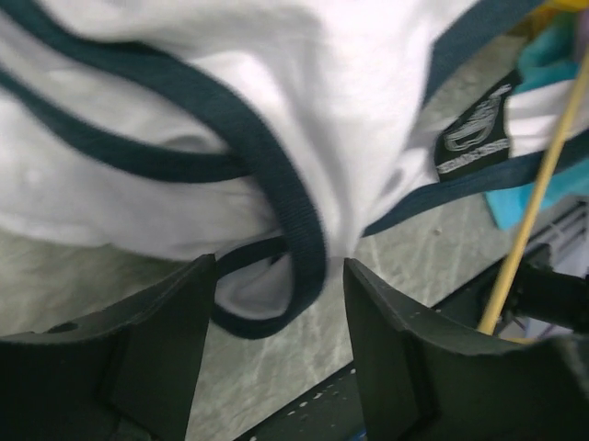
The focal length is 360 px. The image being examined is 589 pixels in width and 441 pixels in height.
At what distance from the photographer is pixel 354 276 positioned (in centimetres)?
12.4

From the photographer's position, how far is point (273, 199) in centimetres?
12.8

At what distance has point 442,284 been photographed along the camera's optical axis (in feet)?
1.165

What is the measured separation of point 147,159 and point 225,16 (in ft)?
0.172

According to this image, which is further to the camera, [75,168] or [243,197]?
[243,197]

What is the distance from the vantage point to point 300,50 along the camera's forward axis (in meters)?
0.109

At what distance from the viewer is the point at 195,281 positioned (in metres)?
0.118

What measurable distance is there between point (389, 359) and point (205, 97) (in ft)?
0.307

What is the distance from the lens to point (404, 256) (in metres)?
0.310

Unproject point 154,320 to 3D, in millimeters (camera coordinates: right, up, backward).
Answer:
(-33, -23, -85)

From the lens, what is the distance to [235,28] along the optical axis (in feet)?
0.355

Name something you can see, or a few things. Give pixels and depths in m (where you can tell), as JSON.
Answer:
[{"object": "wooden stick", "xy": [534, 202]}, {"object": "small dark label", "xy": [474, 138], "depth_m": 0.159}]

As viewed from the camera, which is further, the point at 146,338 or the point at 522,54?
the point at 522,54

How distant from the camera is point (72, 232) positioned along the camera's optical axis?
0.140 metres

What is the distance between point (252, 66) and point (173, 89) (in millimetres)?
26

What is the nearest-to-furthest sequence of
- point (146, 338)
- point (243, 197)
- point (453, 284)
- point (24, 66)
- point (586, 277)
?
point (146, 338) < point (24, 66) < point (243, 197) < point (453, 284) < point (586, 277)

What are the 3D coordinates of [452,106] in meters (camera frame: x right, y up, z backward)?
(0.146, 0.107, -0.328)

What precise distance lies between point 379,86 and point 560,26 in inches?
15.69
